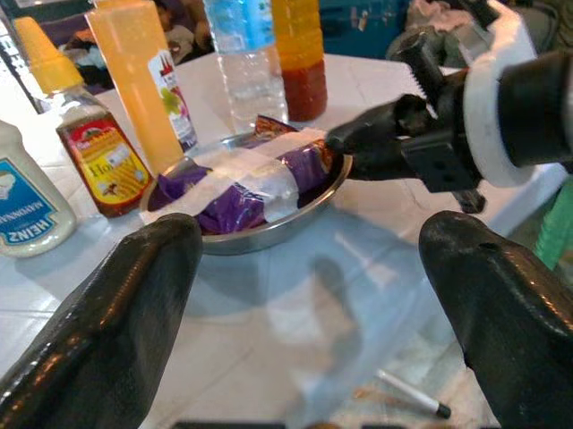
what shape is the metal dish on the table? round and shallow
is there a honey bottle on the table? yes, there is
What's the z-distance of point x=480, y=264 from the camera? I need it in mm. 73 mm
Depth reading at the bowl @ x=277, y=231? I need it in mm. 235 mm
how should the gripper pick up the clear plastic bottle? gently around the sides, without crushing it
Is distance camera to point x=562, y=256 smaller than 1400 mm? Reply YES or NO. YES
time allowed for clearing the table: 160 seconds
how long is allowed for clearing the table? 160 seconds
